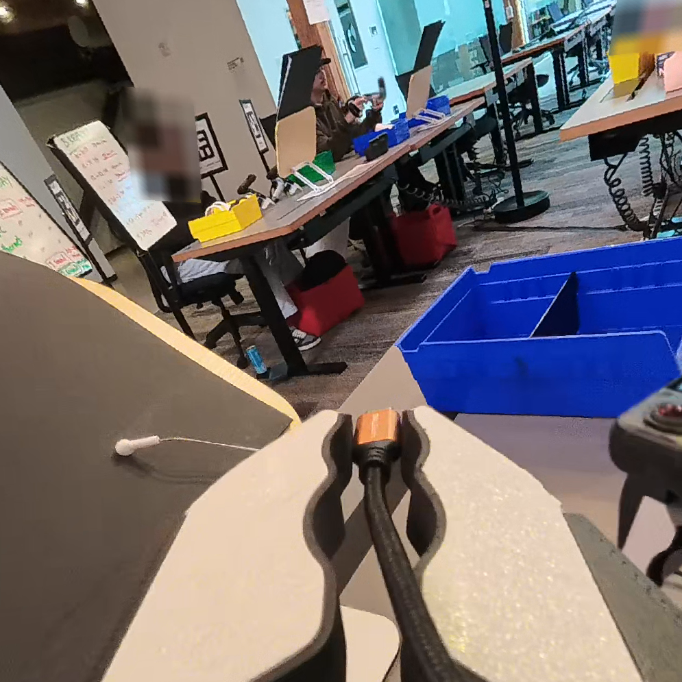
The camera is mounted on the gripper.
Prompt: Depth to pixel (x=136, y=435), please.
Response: 35.8 cm

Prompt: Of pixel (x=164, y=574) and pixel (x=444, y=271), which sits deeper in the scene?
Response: Pixel (x=444, y=271)

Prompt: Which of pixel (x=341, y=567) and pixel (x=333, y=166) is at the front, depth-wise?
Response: Pixel (x=341, y=567)

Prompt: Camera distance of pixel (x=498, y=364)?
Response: 57.6 cm

